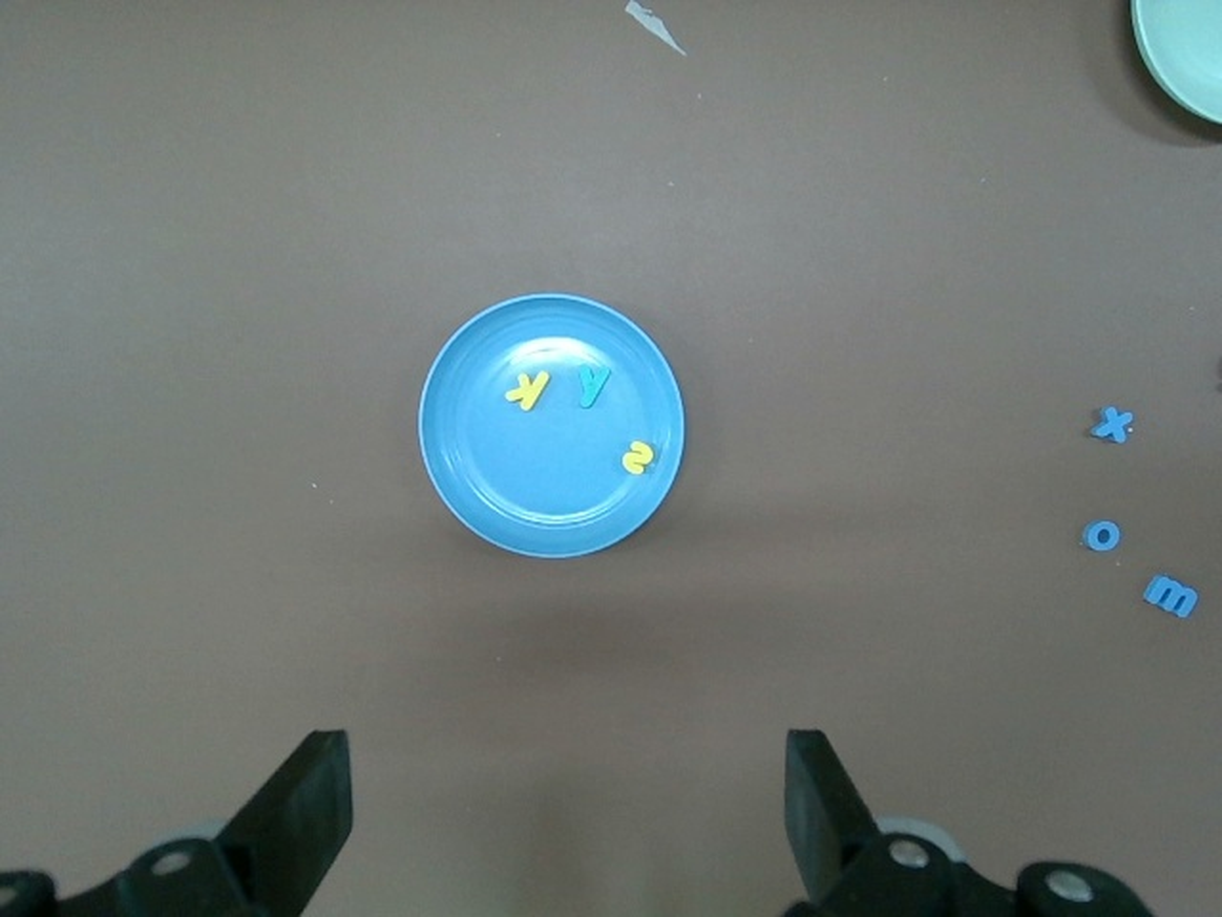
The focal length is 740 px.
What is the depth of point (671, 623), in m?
0.597
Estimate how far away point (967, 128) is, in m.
0.541
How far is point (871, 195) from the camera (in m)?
0.548
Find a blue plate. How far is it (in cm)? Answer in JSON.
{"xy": [516, 488], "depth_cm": 57.4}
